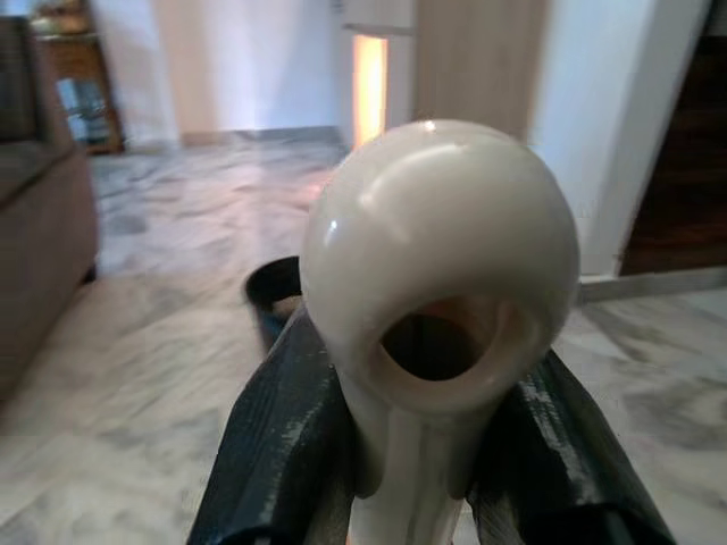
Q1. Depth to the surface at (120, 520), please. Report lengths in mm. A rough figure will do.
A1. The depth of the surface at (120, 520) is 863 millimeters.

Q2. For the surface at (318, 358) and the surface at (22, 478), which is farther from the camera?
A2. In this photo, of the surface at (318, 358) and the surface at (22, 478), the more distant one is the surface at (22, 478).

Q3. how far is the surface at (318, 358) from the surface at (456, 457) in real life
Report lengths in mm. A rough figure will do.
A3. The 3D distance between the surface at (456, 457) and the surface at (318, 358) comes to 24 millimeters.

